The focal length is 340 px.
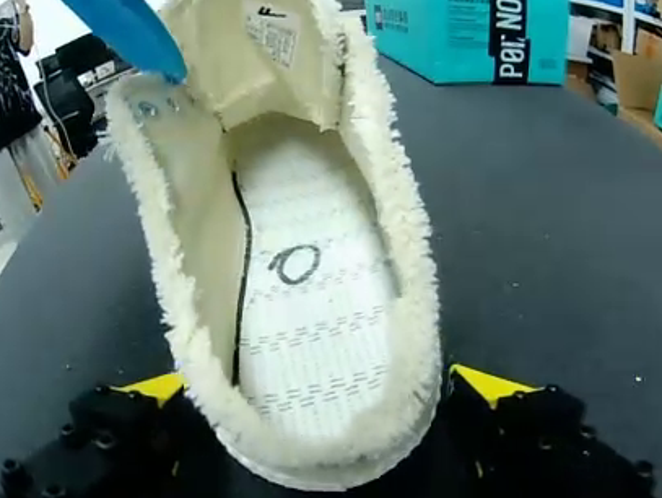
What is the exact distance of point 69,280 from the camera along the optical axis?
0.18 meters

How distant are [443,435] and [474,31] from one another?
0.42m

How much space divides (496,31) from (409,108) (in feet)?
0.60

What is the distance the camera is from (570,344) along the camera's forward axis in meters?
0.11

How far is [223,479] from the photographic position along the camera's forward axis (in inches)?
3.55

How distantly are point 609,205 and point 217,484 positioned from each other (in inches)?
10.13

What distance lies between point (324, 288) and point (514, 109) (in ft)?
1.03

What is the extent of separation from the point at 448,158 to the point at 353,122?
15.4 centimetres

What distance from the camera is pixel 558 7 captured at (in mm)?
297

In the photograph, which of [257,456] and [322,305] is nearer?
[257,456]

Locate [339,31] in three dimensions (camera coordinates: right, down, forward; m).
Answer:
(0.003, -0.073, 0.098)

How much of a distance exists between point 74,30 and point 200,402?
3.62 meters

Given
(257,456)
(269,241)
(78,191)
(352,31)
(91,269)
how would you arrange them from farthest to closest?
(78,191) → (91,269) → (269,241) → (352,31) → (257,456)

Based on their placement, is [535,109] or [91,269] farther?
[535,109]

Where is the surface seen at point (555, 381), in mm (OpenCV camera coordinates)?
(83, 49, 100)

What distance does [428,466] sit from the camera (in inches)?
3.46

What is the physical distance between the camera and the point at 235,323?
0.11 m

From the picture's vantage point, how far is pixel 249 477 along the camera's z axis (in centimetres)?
9.1

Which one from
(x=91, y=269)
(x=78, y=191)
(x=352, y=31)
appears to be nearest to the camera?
(x=352, y=31)

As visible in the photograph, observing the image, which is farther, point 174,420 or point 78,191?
point 78,191

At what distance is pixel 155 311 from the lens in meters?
0.15

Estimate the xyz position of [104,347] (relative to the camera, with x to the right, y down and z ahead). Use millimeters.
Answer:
(-109, 49, 135)

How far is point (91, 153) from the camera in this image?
37.9cm
